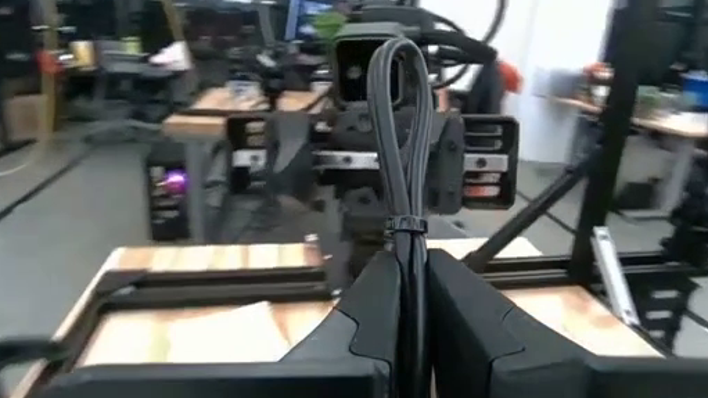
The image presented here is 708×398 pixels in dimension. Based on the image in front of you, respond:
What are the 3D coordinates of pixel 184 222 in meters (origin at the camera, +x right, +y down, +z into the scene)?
(-0.899, 0.125, 2.416)

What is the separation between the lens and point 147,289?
0.635 meters

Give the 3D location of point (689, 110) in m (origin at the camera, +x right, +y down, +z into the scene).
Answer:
(2.354, -0.622, 3.045)

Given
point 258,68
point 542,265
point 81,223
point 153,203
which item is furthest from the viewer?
point 81,223

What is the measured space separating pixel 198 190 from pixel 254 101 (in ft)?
1.621

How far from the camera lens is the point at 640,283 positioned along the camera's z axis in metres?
0.756

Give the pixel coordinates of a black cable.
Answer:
(402, 149)

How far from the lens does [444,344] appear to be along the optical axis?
76 millimetres

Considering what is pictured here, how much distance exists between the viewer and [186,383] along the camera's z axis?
0.036m

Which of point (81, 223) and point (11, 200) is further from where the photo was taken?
point (11, 200)

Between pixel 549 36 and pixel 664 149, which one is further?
pixel 549 36

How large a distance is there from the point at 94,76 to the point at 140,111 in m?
0.483

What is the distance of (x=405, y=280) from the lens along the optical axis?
0.089 m

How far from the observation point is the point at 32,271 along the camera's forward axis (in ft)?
7.284

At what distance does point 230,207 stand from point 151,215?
419mm

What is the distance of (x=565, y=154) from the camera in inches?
162.75

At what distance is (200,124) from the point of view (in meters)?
1.768

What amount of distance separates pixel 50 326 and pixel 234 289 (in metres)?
1.646
